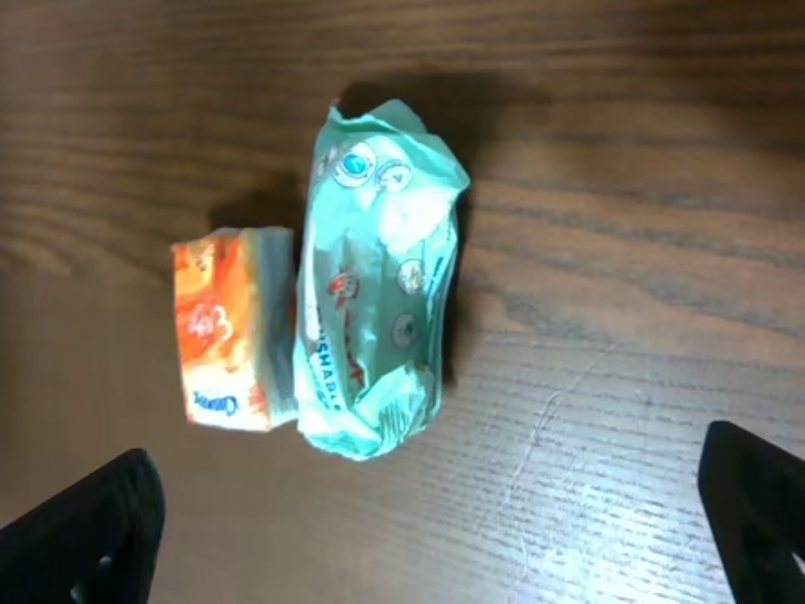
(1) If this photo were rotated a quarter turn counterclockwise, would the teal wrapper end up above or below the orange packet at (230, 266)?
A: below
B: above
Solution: B
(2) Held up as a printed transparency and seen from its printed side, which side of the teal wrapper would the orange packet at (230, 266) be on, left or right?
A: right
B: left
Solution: B
